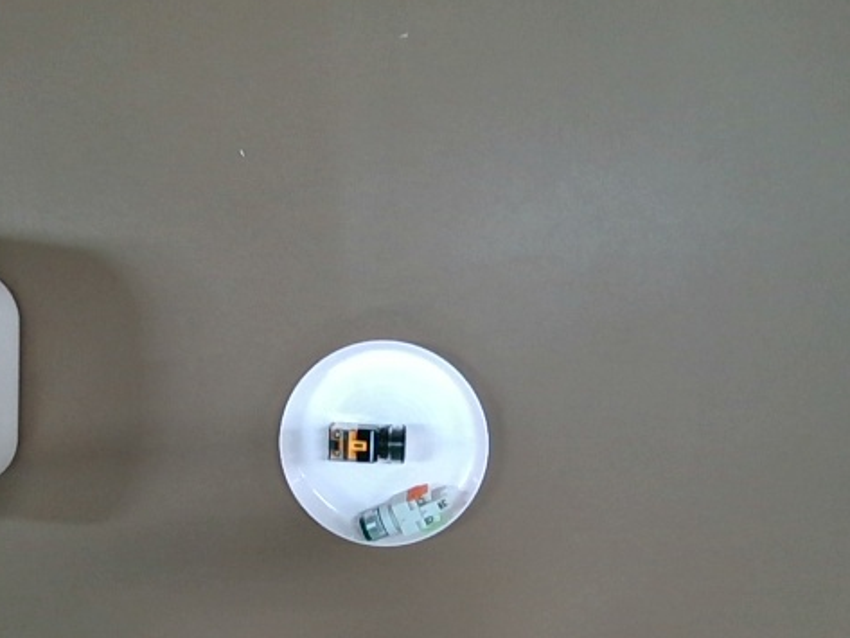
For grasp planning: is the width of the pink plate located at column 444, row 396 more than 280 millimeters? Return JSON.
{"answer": false}

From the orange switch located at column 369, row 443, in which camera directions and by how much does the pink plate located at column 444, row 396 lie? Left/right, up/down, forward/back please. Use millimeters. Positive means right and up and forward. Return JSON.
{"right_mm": 65, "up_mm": 41, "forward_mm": 16}

